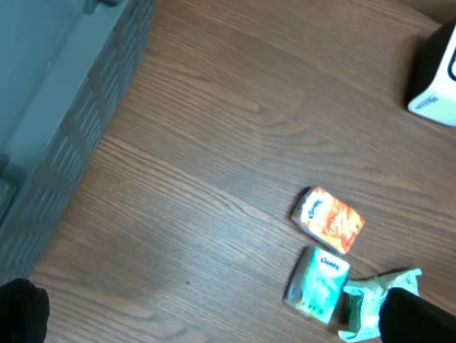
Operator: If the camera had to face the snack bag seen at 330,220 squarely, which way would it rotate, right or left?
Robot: right
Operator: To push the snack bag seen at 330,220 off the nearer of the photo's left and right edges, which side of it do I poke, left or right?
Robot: left
